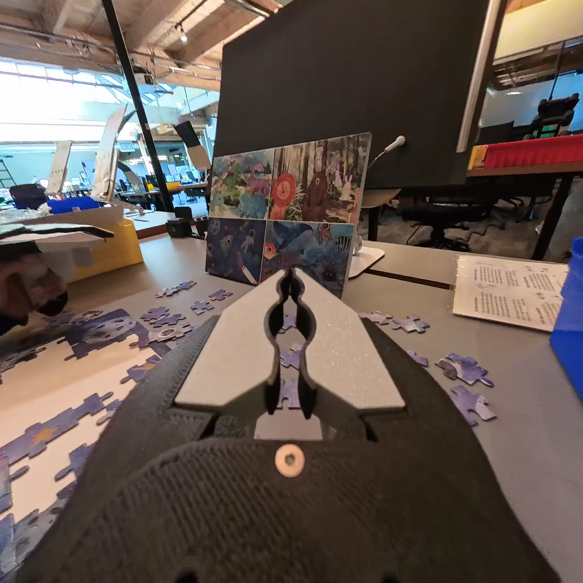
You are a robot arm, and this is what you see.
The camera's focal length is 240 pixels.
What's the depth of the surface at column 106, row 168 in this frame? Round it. Roughly 115 centimeters from the viewpoint.
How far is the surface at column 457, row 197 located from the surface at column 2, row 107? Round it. approx 755 centimeters
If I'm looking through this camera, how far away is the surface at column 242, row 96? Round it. Its depth is about 46 centimeters.
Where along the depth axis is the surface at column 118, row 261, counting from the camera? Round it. Estimated at 57 centimeters.
